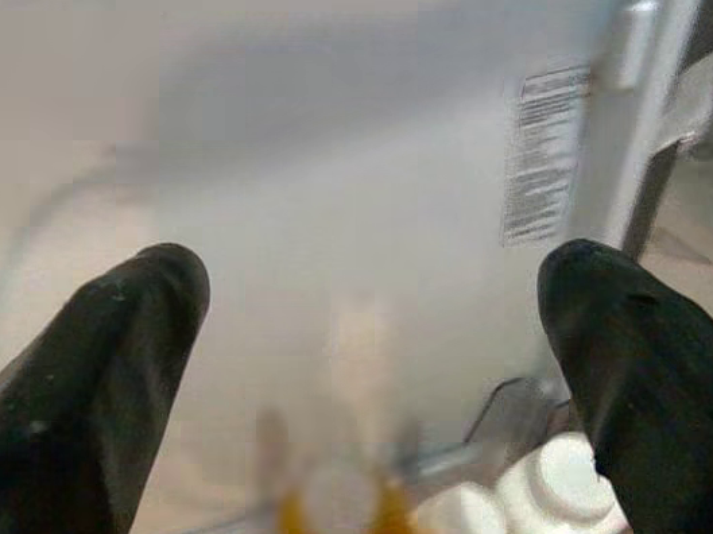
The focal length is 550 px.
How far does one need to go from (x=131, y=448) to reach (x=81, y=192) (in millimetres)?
153

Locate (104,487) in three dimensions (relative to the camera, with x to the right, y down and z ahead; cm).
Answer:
(-3.0, 2.6, 6.5)

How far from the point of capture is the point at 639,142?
0.221 meters

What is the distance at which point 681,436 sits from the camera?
6.5 cm

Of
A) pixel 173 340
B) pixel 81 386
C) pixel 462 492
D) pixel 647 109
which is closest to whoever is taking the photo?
pixel 81 386

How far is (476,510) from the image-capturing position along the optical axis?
286 mm

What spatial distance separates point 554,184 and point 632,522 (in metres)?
0.197

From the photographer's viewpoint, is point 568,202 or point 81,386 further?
point 568,202

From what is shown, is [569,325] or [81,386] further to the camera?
[569,325]

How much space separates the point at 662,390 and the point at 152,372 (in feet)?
0.219

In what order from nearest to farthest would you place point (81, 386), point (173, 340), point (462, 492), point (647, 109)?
1. point (81, 386)
2. point (173, 340)
3. point (647, 109)
4. point (462, 492)

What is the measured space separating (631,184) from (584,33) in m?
0.066

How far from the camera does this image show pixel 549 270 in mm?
103

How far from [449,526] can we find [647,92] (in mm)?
218

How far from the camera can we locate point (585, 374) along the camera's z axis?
0.086m

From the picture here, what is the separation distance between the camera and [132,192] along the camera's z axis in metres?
0.202

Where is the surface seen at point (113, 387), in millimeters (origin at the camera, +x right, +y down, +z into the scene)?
(-30, 15, 66)

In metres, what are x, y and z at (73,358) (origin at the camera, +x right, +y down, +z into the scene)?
(-0.033, 0.011, 0.063)

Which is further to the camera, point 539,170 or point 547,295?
point 539,170

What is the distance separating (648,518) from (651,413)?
1.4 centimetres

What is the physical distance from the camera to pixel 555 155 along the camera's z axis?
0.798ft

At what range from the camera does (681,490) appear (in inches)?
2.62

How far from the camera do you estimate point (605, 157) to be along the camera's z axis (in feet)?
0.766
